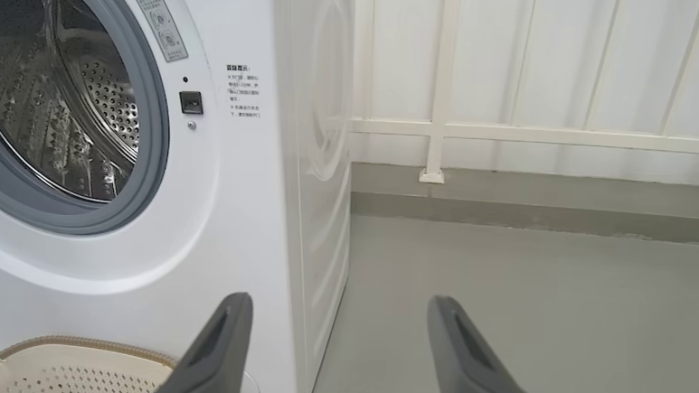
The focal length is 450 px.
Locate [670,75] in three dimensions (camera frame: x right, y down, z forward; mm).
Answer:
(769, -290, 1111)

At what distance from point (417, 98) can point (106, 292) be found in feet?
3.019

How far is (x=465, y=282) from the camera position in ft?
2.970

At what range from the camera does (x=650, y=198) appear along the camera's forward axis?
1143mm

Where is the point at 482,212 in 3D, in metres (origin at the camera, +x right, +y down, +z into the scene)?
(0.330, 0.043, 1.131)

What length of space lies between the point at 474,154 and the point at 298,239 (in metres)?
0.933

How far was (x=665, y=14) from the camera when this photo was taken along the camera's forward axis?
1065 mm

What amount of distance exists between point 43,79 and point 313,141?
411mm

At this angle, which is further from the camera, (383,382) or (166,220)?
(383,382)

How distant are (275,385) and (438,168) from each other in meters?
0.797

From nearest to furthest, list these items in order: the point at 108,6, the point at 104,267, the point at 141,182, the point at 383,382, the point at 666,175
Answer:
the point at 108,6 → the point at 141,182 → the point at 104,267 → the point at 383,382 → the point at 666,175

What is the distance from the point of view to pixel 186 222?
480mm

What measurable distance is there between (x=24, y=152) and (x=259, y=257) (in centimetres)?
39.2

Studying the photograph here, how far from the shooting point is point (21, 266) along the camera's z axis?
539 millimetres

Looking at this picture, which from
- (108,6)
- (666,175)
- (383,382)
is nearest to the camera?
(108,6)

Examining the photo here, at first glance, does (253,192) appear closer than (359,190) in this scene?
Yes

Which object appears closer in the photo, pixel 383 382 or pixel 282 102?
pixel 282 102

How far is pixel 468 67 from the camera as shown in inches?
46.28

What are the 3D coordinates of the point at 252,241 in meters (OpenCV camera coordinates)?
(-0.103, 0.048, 0.460)

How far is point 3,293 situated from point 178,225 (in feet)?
0.977

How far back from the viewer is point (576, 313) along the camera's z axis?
2.668 feet

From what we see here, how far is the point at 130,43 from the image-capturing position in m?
0.412

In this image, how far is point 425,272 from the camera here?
93.7 centimetres
